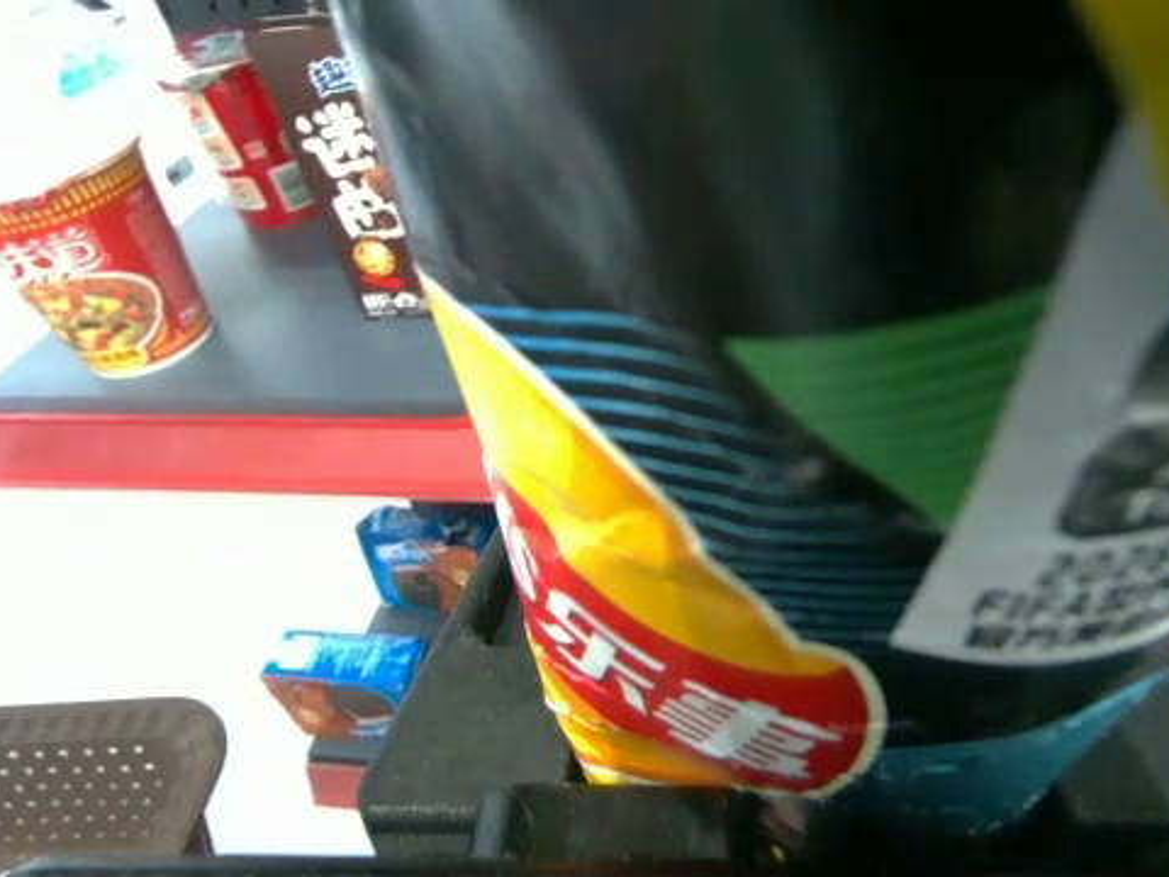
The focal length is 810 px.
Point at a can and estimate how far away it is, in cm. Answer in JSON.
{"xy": [84, 244], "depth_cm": 35.8}
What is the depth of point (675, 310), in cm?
3.8
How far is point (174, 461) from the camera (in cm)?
38.7
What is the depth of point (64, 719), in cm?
32.0
